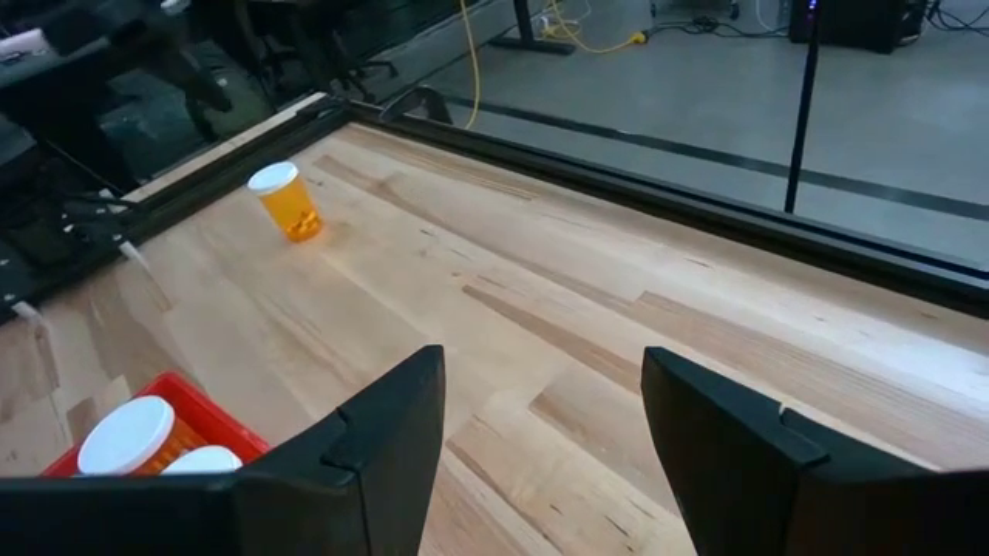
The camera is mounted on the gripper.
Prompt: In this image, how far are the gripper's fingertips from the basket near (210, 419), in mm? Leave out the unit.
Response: 240

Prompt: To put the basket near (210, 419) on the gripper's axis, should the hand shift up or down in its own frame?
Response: down

